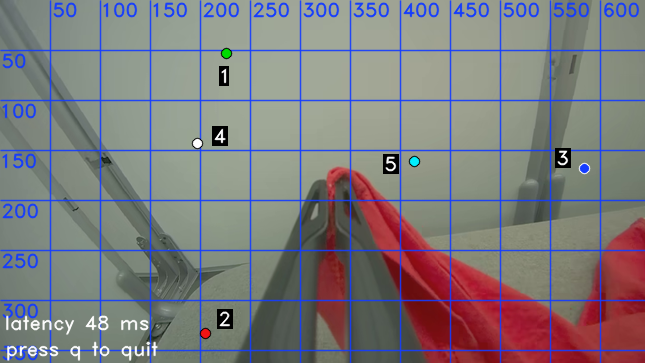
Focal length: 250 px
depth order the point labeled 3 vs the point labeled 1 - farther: point labeled 3
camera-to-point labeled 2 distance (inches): 12
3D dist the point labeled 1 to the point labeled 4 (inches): 8
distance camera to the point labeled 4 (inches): 22
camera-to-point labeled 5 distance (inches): 22
